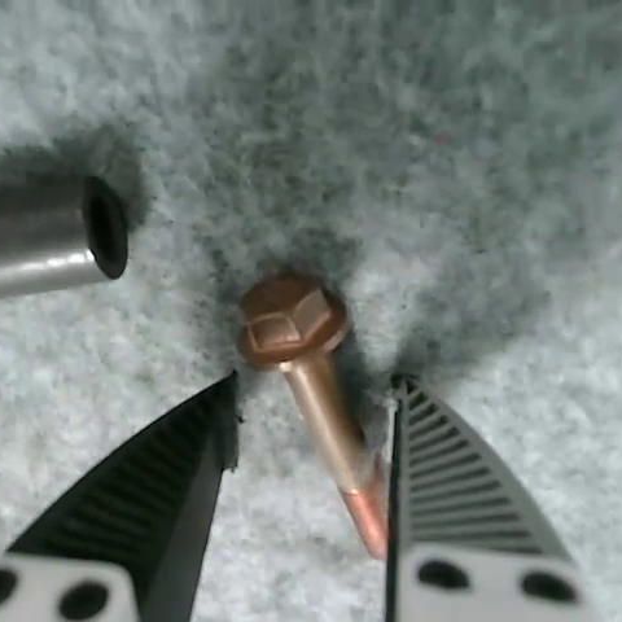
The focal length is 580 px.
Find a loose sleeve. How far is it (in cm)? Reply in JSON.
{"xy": [9, 239], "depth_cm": 11.1}
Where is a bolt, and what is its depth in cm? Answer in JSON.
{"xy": [293, 325], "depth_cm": 11.3}
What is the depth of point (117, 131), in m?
0.113
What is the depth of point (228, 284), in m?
0.126
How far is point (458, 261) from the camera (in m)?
0.121
